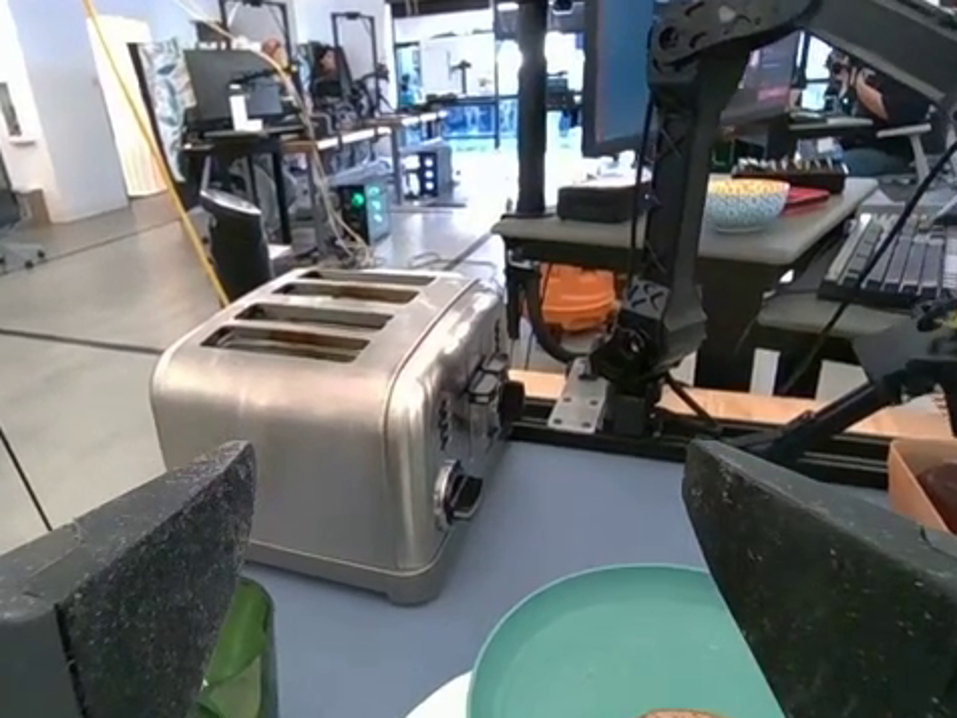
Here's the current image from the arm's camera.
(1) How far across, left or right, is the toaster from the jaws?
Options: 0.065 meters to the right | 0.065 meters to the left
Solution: 0.065 meters to the left
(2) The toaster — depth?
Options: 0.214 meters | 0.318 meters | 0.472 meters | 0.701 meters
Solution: 0.472 meters
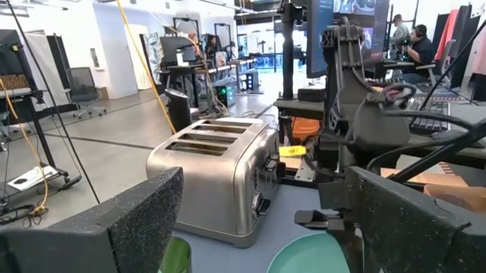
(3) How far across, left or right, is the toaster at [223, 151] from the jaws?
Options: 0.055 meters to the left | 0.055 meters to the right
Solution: 0.055 meters to the left
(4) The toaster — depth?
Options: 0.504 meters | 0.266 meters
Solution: 0.504 meters
